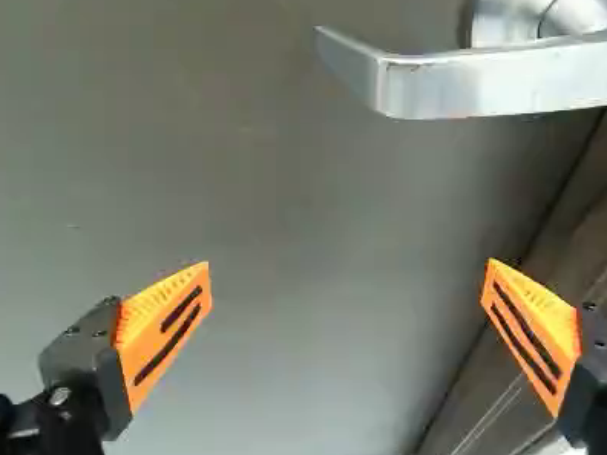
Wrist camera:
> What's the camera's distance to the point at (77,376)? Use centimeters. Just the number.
12
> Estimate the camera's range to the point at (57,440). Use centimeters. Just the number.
10
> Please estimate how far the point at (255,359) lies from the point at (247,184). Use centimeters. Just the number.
20
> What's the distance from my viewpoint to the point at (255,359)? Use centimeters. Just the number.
34
